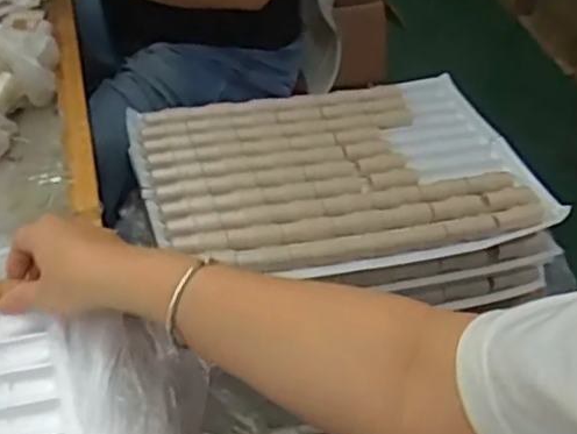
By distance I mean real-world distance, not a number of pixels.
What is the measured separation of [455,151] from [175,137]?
348 millimetres

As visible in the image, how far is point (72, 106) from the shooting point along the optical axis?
0.790 metres

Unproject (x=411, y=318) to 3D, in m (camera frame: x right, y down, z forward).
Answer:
(0.071, 0.058, 0.432)

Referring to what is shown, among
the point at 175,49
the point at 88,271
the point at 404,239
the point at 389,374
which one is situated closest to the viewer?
the point at 389,374

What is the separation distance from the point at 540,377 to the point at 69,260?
1.013 ft

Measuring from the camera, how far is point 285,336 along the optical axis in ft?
1.486

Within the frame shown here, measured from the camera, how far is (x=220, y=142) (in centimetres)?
90.4

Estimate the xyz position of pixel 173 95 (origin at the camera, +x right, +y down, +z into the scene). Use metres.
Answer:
(-0.156, -0.164, 1.018)

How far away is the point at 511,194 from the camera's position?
862mm

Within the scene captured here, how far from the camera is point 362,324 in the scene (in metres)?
0.438

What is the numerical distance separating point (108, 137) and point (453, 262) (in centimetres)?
49.1

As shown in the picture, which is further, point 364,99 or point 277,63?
point 277,63

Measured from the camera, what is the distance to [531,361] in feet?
1.058

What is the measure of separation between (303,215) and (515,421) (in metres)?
0.482

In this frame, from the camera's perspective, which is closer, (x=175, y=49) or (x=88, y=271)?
(x=88, y=271)

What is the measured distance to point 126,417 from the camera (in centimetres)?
45.3

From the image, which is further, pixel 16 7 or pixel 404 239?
pixel 16 7

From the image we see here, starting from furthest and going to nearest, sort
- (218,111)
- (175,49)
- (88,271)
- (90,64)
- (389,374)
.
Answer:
(90,64) > (175,49) > (218,111) > (88,271) > (389,374)

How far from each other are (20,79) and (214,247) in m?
0.274

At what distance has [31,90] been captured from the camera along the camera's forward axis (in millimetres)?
796

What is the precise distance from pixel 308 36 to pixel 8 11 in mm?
546

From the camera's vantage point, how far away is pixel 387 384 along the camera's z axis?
0.422 m

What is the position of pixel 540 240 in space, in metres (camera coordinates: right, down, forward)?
(0.285, 0.027, 0.862)
